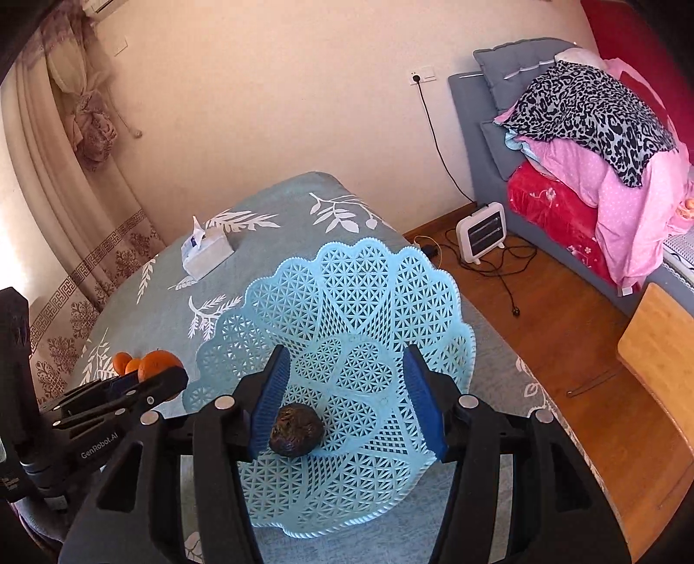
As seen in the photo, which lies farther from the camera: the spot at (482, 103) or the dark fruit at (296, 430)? The spot at (482, 103).
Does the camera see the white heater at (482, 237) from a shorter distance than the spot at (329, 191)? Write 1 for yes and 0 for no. 0
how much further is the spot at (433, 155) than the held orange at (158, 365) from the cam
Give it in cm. About 111.4cm.
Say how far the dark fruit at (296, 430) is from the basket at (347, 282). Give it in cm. About 12.8cm.
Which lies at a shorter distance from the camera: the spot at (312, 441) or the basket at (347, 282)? The spot at (312, 441).
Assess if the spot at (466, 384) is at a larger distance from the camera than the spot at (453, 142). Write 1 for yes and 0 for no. 0
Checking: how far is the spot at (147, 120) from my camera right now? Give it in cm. About 79.3cm.
